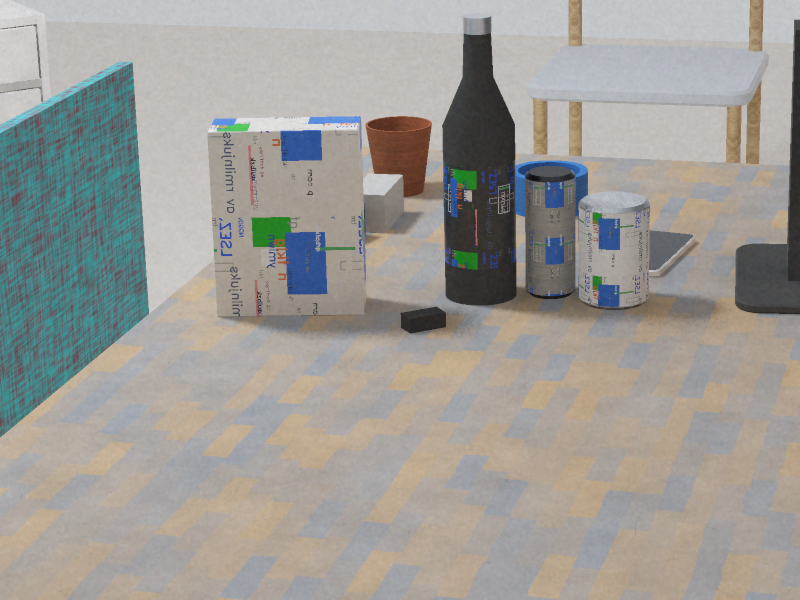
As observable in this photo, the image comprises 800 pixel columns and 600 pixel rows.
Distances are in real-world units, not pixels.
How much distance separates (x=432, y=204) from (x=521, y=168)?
119mm

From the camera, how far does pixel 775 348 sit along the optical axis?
211.0 centimetres

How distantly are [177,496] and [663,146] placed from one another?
3912mm

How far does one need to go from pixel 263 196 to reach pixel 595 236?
344mm

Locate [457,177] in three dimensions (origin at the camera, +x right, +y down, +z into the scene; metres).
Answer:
(0.060, -0.127, 2.224)

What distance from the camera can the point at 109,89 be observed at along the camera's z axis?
2.92m

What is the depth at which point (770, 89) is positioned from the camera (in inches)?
242.76

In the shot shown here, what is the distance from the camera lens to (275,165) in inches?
86.31

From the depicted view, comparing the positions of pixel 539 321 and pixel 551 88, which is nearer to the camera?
pixel 539 321

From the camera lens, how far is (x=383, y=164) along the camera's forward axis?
104.68 inches

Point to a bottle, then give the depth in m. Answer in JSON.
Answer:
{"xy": [479, 179], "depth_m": 2.216}

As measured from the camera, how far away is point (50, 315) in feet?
9.12

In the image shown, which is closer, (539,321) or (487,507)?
(487,507)

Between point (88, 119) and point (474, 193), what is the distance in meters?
0.81

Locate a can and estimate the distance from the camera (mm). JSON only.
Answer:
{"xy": [550, 232], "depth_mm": 2247}

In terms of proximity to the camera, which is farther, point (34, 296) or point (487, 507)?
point (34, 296)

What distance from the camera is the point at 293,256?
222.2cm

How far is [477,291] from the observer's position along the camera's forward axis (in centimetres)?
225.5

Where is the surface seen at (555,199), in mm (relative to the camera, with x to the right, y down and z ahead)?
(162, -105, 2236)
